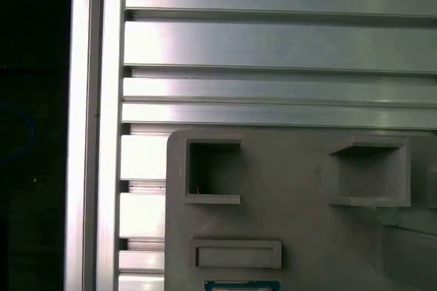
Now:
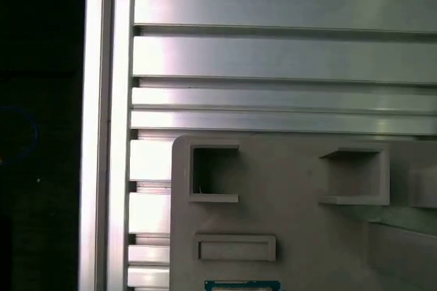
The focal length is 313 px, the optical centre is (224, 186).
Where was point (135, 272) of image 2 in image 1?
[127, 280]
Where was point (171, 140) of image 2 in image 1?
[166, 135]
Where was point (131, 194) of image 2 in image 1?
[122, 195]
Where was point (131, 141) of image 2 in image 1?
[122, 137]
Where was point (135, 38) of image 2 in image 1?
[126, 23]
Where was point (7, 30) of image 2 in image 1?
[3, 27]
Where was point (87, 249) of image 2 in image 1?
[74, 255]
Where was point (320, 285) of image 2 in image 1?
out of view
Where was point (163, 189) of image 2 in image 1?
[158, 189]
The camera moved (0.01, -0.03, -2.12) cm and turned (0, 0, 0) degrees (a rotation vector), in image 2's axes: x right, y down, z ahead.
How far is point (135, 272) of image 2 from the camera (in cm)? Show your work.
Match in image 1: (127, 280)
Lens distortion: small
Corrected for the turn = (127, 280) rotated by (0, 0, 0) degrees = (127, 280)
Parallax in x = 127 - 135 = -8 px, too small to triangulate
Depth ≈ 23.5 cm
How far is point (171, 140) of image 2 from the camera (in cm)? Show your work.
Match in image 1: (166, 135)
Lens distortion: small
Corrected for the turn = (166, 135) rotated by (0, 0, 0) degrees = (166, 135)
Parallax in x = 166 - 171 = -5 px, too small to triangulate
Depth ≈ 23.8 cm
